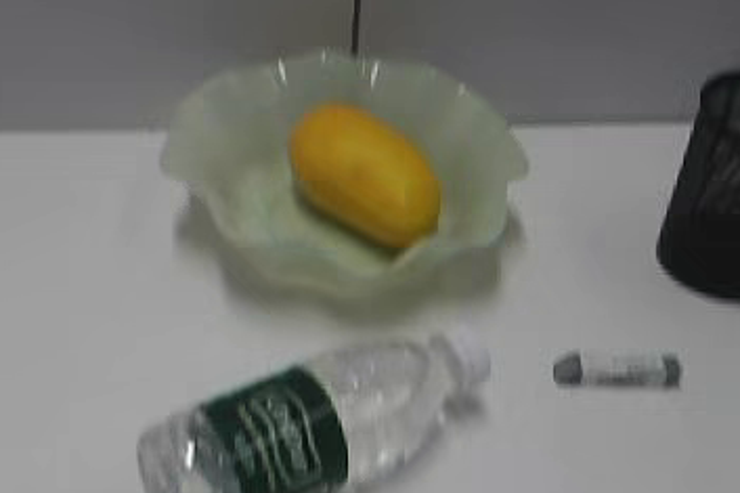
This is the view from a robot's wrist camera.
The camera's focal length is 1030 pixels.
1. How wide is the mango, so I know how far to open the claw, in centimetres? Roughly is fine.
~6 centimetres
